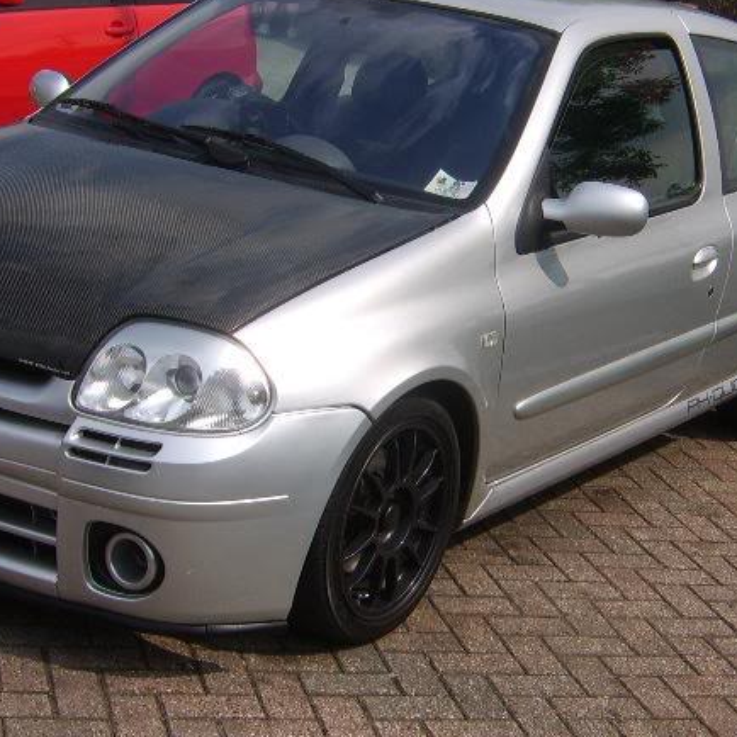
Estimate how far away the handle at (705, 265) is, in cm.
415.1
